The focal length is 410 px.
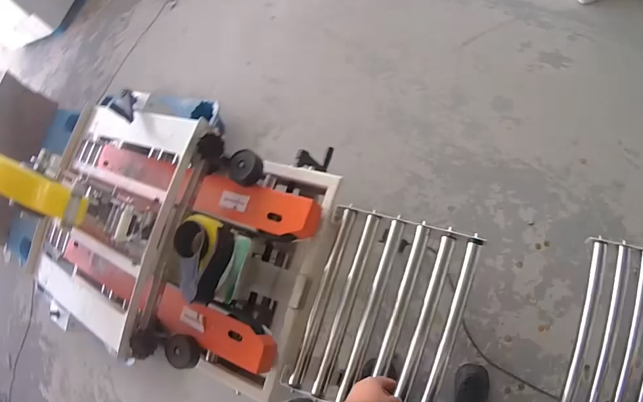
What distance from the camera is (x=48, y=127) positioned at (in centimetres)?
211.3

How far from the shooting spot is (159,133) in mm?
903

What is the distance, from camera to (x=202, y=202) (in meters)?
0.866

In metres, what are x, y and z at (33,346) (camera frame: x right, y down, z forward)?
(-1.758, 0.852, 1.857)

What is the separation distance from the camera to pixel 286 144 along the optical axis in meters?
1.570

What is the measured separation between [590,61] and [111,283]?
1799 millimetres

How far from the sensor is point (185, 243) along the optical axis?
0.737 meters

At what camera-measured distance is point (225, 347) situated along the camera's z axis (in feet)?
2.544

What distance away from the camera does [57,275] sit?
88.6 cm

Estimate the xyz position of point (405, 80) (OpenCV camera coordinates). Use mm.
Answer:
(326, -478, 1525)

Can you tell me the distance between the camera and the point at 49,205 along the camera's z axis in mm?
526

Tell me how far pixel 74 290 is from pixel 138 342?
10.96 inches

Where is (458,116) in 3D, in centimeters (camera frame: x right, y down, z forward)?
(50.3, -31.4, 141.3)

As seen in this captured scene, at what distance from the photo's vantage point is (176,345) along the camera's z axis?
77.1 centimetres

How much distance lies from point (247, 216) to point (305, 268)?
166mm
